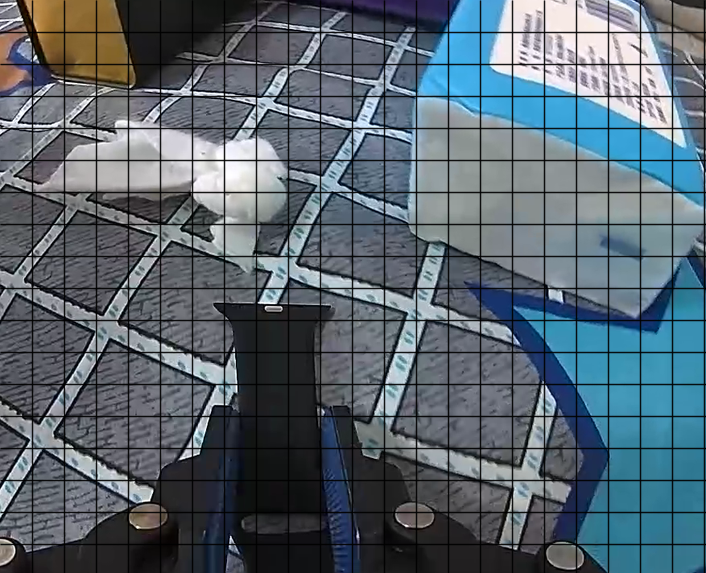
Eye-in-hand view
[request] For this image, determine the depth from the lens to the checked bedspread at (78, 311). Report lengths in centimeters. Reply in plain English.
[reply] Maybe 13.8 cm.
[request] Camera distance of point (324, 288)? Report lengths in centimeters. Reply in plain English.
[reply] Point (324, 288) sits about 14.7 cm away.
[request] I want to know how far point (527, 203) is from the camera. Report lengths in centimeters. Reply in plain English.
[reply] It's about 13.4 cm away.
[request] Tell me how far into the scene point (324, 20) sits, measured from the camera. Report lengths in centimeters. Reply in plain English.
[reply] I'd estimate 25.4 cm.
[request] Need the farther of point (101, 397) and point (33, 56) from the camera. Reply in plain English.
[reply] Point (33, 56) is deeper.
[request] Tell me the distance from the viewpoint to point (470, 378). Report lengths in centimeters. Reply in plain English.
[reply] 13.3 cm, roughly.
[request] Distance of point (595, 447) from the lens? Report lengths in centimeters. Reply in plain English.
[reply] Approximately 12.3 cm.
